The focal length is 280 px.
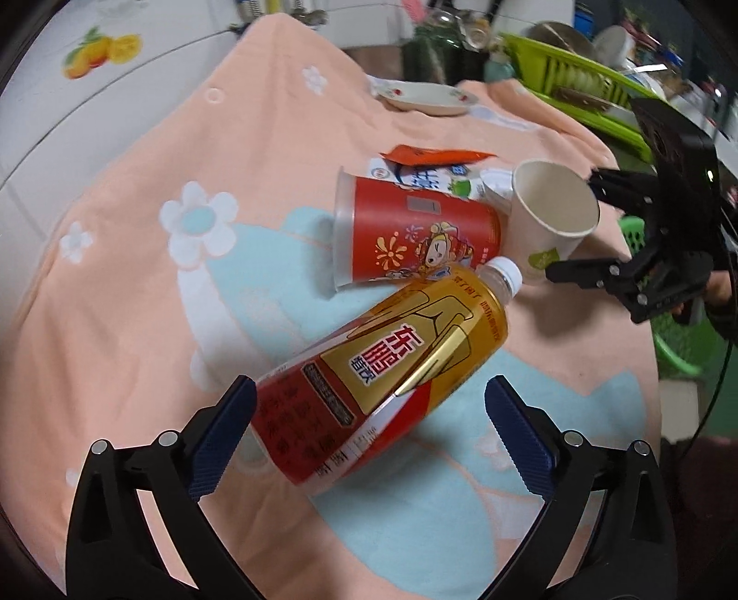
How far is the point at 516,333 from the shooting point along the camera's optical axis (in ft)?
0.632

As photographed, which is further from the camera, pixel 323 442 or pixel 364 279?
pixel 364 279

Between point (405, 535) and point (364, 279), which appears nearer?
point (405, 535)

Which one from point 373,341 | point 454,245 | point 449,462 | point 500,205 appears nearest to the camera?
point 373,341

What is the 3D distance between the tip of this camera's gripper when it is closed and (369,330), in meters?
0.020

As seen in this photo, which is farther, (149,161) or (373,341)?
(149,161)

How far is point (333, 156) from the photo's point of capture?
327 mm

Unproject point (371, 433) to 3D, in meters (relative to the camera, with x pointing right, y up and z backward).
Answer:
(0.000, -0.057, -0.112)

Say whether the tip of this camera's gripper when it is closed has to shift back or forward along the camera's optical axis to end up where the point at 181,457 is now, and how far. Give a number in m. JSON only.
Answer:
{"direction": "back", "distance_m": 0.073}

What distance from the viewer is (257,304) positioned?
227mm

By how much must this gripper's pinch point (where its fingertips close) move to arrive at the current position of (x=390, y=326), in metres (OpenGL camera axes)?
(0.009, 0.022, -0.004)

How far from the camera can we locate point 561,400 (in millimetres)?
160

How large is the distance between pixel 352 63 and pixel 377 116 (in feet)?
0.446

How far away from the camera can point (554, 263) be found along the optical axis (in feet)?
0.517

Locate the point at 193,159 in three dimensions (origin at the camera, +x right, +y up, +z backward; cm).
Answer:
(-19.5, 15.2, -24.0)

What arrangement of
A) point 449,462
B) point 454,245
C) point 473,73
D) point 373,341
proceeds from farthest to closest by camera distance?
point 473,73, point 454,245, point 449,462, point 373,341

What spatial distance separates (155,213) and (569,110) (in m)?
0.679

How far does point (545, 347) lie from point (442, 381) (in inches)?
4.42

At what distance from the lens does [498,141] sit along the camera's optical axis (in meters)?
0.347

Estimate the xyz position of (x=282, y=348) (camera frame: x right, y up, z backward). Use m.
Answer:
(-0.066, -0.037, -0.204)

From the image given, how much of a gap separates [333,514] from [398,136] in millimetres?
426

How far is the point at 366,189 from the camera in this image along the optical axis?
17.2 cm

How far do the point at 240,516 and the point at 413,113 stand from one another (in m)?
0.528

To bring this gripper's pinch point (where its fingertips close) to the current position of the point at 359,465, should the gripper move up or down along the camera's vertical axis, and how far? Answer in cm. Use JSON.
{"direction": "down", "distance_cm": 4.0}

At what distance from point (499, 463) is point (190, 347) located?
0.253 m

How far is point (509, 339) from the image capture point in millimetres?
190

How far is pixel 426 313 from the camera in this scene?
0.137 meters
